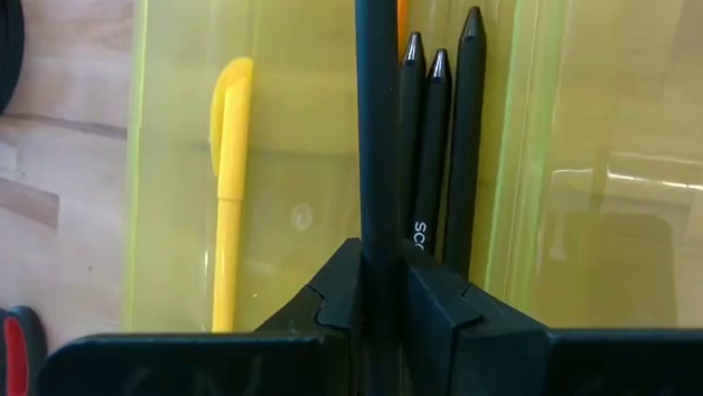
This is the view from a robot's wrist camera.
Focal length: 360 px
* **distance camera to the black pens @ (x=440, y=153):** 0.13 m
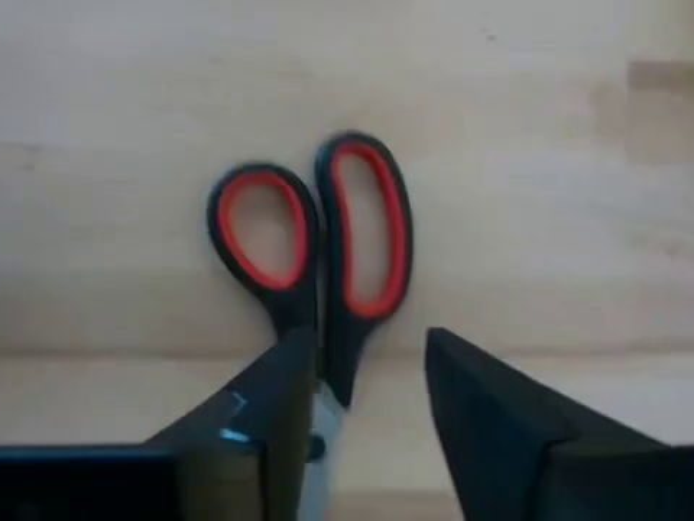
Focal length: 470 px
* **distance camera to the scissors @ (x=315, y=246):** 0.17 m
